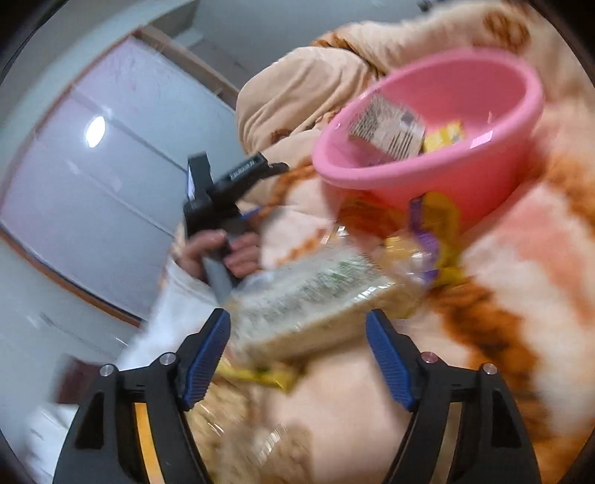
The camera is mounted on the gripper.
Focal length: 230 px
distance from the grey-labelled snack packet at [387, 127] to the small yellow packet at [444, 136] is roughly 7.8 centimeters
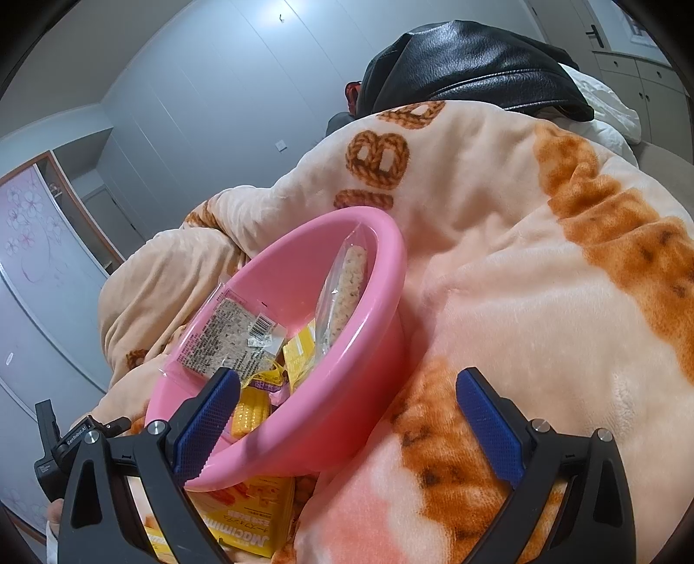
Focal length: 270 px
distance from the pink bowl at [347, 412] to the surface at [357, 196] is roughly 18.9 centimeters
